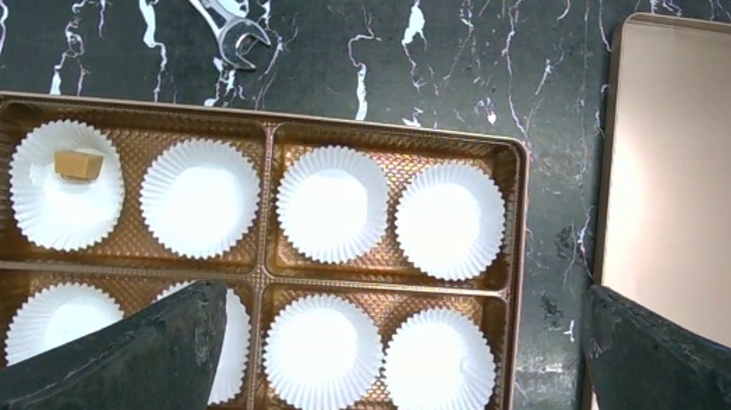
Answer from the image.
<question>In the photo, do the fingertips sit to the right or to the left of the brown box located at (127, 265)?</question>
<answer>right</answer>
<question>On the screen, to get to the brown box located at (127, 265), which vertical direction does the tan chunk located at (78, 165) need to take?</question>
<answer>down</answer>
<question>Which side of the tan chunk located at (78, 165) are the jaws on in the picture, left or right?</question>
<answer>right</answer>
